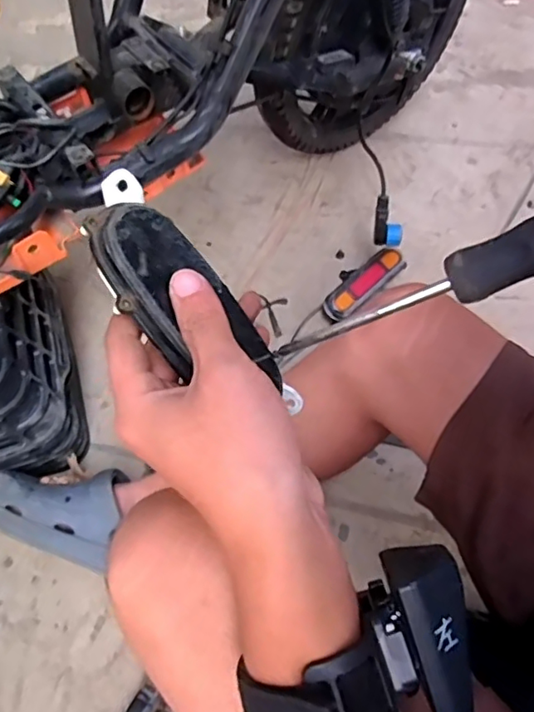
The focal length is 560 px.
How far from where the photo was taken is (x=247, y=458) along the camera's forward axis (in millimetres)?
216

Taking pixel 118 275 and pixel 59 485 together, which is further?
pixel 59 485

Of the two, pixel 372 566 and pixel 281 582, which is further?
pixel 372 566

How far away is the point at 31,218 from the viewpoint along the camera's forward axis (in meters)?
0.573

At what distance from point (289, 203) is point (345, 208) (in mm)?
91

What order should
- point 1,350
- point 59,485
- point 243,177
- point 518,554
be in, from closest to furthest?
point 518,554, point 1,350, point 59,485, point 243,177

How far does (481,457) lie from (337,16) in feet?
2.002

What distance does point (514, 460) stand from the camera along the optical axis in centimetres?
40.2

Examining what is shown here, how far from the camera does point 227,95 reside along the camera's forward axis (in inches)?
23.10

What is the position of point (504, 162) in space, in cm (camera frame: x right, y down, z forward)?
(39.6, -32.4, 95.7)

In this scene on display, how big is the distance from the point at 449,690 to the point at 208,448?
0.478 feet

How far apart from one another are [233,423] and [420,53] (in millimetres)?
734

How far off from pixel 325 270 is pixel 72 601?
567 mm

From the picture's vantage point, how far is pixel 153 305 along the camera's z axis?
256 millimetres

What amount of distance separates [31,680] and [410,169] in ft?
2.944

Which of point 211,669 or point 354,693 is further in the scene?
point 211,669

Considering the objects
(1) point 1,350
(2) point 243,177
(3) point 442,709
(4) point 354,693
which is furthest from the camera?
(2) point 243,177

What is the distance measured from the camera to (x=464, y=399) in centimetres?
41.6

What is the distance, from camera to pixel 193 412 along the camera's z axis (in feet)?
0.738

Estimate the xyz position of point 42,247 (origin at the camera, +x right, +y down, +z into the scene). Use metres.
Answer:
(-0.232, -0.112, 0.579)

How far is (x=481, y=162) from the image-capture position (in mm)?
955

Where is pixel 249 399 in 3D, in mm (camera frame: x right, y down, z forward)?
(-7, 17, 225)

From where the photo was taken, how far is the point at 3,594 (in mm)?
666
